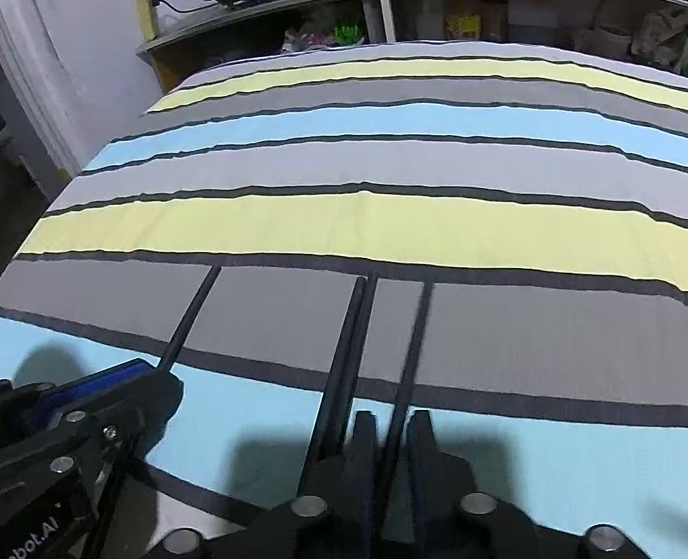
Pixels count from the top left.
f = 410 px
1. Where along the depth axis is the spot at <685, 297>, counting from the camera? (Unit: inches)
approximately 4.9 inches
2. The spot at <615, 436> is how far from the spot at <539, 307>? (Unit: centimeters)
approximately 5.5 centimeters
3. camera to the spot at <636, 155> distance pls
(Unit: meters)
approximately 0.188 meters
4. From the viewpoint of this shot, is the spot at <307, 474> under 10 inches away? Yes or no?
yes
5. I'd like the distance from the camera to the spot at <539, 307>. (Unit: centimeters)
approximately 13.9 centimeters
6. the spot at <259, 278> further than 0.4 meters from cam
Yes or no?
no
